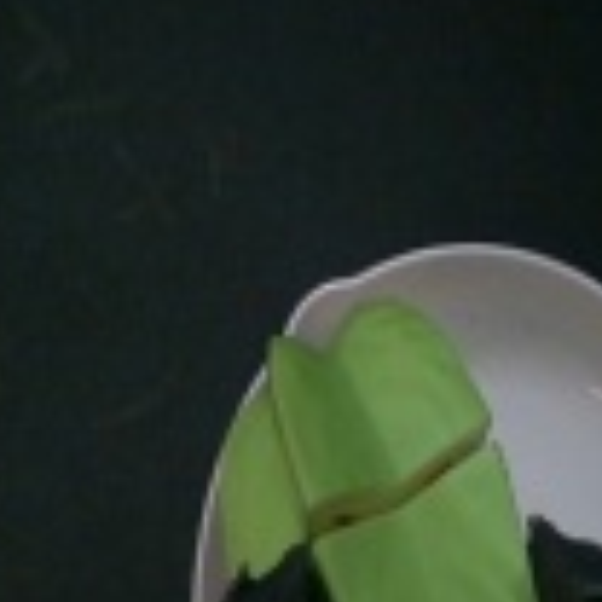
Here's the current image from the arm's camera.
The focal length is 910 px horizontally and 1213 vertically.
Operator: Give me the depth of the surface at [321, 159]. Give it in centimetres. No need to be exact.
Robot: 25cm
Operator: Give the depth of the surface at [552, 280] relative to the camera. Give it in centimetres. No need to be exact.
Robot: 21cm
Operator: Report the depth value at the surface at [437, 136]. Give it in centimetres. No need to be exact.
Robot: 25cm
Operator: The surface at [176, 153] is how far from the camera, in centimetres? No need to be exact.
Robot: 26cm
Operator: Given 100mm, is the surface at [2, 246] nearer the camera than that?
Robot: no
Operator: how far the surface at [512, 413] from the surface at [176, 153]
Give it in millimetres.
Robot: 105mm
